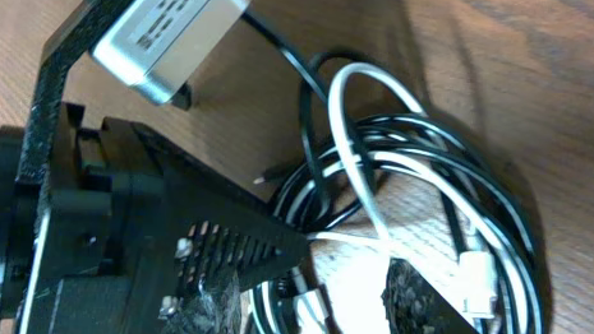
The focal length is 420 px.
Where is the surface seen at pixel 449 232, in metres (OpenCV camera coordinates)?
(0.059, 0.026, 0.161)

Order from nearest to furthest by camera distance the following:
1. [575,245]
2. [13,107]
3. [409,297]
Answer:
[409,297] → [575,245] → [13,107]

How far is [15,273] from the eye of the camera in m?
0.109

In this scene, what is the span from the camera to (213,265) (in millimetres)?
151

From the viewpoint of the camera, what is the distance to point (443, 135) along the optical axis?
15.4 centimetres

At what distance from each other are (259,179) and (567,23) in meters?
0.144

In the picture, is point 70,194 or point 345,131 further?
point 345,131

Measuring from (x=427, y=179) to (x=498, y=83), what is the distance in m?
0.045

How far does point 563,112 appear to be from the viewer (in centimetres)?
14.2

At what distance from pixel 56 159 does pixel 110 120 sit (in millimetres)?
48

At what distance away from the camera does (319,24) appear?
0.646 feet

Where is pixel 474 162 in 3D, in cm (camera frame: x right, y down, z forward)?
(6.5, -0.2, 15.1)

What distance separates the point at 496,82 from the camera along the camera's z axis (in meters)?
0.154

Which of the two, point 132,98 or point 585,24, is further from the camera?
point 132,98

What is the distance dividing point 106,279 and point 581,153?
0.152 meters

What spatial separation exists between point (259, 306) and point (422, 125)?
4.17 inches

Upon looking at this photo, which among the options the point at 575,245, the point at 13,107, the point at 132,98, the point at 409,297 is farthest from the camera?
the point at 13,107

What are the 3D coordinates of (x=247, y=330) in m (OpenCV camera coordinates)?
(-0.024, 0.079, 0.201)

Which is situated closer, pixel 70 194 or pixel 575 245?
pixel 70 194

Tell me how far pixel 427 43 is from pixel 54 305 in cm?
15.5

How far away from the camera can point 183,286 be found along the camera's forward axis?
0.473ft

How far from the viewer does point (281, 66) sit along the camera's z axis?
208 mm

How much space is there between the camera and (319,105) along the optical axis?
19.4 centimetres
